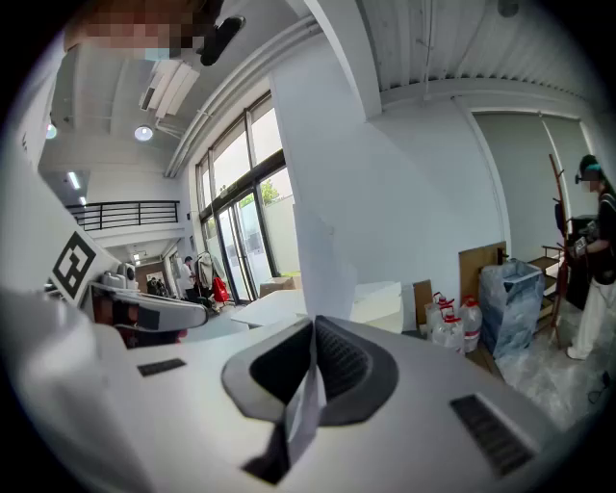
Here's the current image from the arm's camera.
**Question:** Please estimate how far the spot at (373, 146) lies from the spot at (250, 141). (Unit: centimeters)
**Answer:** 259.1

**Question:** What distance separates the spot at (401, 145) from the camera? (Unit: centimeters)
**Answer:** 121.2

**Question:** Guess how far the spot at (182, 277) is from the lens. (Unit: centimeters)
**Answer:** 359.0

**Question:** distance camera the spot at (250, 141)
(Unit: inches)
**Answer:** 100.9

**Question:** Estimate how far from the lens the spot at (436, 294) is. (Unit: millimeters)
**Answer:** 1048

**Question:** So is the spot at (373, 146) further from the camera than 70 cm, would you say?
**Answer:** yes

